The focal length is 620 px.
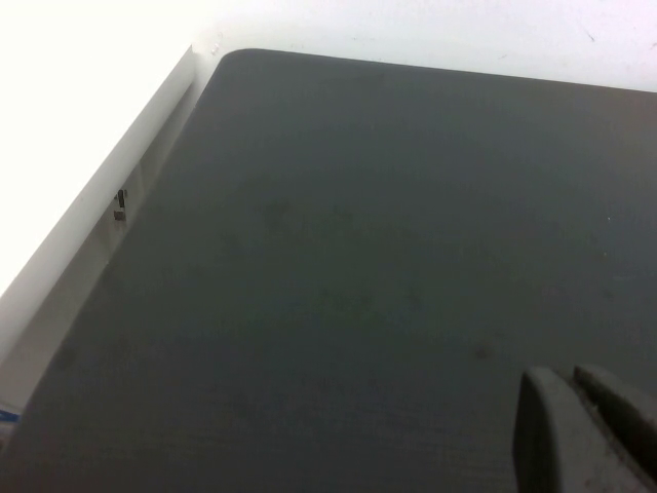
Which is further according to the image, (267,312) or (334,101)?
(334,101)

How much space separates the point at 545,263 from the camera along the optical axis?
41.3cm

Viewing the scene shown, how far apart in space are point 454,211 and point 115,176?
0.801ft

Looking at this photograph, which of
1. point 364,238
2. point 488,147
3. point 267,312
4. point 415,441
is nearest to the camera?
point 415,441

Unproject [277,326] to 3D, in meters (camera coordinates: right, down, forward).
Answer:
(-0.026, 0.036, 0.343)

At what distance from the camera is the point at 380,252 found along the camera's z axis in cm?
40.0

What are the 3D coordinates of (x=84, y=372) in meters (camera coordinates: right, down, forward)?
(-0.117, 0.055, 0.306)

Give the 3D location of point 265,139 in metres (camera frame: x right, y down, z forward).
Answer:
(-0.046, -0.094, 0.481)

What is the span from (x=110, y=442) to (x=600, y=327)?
0.281m

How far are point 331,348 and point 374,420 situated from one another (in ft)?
0.156

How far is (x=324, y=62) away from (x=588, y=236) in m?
0.293

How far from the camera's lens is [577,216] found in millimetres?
456

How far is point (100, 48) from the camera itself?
55.6 centimetres

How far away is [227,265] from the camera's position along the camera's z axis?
373 millimetres

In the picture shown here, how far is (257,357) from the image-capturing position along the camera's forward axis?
32.5cm

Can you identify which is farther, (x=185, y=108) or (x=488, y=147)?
(x=185, y=108)

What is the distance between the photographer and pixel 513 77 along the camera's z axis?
62.0 cm

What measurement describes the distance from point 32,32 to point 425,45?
36.1cm

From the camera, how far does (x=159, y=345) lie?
0.323m

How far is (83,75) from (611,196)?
43.3 cm

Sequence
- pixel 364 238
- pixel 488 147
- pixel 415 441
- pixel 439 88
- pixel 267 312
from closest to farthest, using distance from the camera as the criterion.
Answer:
pixel 415 441 → pixel 267 312 → pixel 364 238 → pixel 488 147 → pixel 439 88

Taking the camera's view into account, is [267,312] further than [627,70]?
No

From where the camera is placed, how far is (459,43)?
1.981ft
